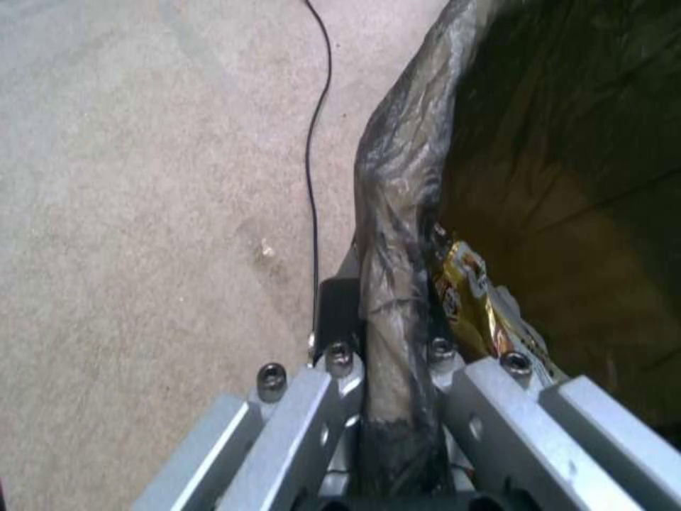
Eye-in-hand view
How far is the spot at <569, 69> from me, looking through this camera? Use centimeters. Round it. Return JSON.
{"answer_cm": 17}
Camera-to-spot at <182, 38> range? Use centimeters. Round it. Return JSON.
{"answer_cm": 78}
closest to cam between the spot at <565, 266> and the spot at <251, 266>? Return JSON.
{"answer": "spot at <565, 266>"}
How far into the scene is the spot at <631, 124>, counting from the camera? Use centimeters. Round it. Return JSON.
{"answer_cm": 18}
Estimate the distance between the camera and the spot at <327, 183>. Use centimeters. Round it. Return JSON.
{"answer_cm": 58}
